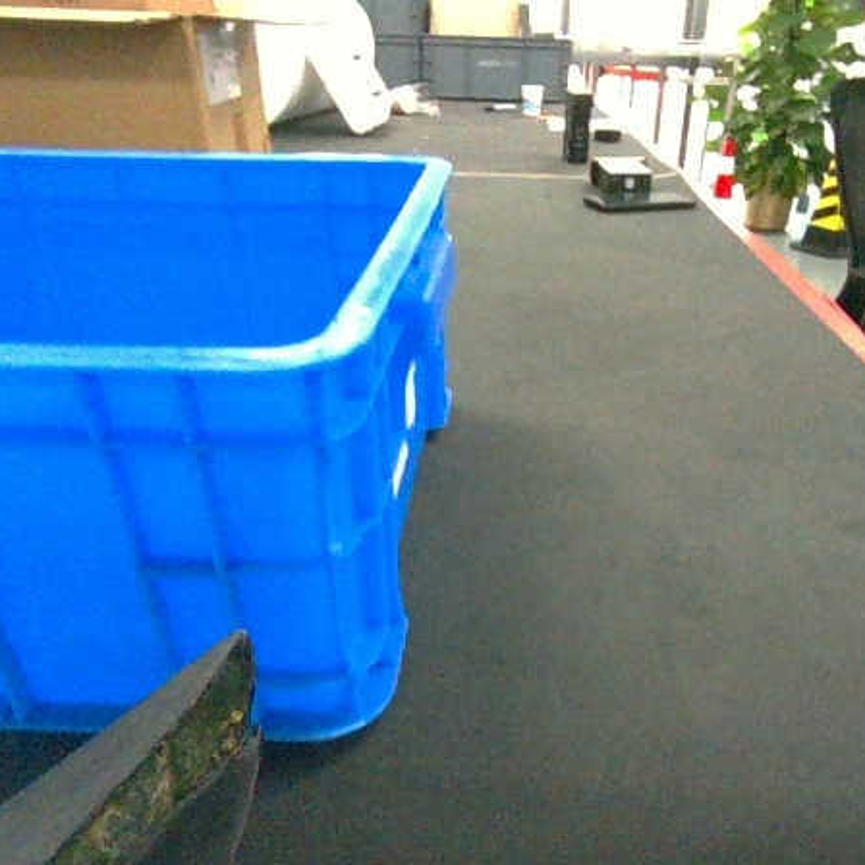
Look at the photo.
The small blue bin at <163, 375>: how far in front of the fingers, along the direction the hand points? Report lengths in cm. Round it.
That'd be 13 cm.

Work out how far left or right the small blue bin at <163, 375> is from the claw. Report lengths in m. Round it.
From here, 0.11 m to the left.

